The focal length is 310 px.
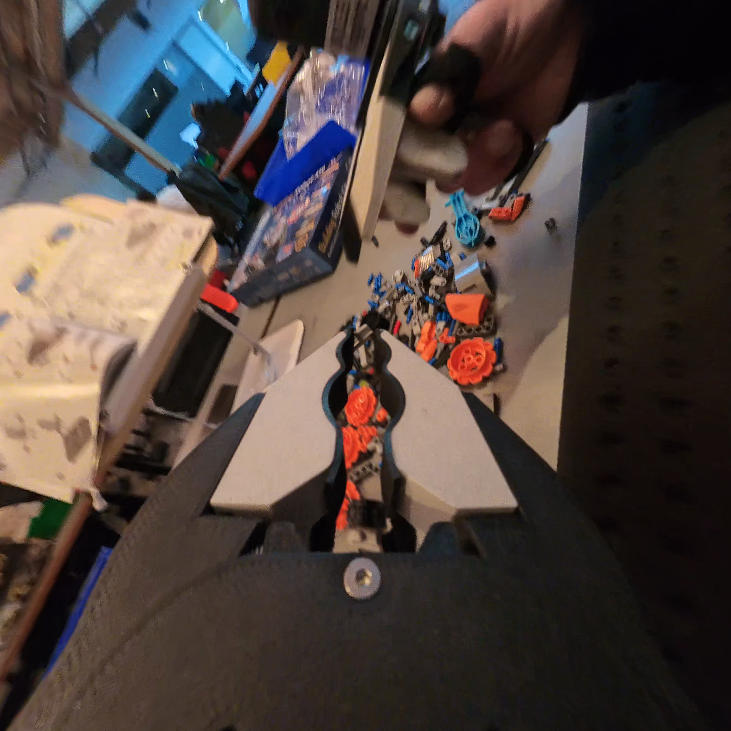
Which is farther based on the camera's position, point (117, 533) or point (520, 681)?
point (117, 533)

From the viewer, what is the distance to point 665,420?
14.9 centimetres

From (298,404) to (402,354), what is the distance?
1.72 inches

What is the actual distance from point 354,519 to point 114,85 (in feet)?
25.64

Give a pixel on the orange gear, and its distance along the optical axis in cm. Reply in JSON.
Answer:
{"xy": [470, 362], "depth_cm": 24.5}

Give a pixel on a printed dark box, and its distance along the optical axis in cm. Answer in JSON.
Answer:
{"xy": [292, 245], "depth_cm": 50.3}

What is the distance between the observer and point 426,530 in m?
0.07

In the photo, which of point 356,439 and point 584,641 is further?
point 356,439

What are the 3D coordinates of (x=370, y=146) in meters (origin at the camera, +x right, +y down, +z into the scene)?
(0.003, -0.110, 0.154)

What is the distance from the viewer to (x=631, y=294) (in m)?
0.18

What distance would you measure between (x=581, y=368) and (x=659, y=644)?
12.8 centimetres

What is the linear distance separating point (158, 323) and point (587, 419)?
0.41 meters

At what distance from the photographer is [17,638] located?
3.914 feet

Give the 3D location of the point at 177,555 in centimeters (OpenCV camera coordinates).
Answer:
(-3.4, 3.4, 5.6)

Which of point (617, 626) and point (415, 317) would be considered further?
point (415, 317)

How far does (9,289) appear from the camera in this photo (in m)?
0.38

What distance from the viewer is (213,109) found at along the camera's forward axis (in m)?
2.73

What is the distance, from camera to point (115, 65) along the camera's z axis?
16.112 ft

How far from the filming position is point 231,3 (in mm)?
4894
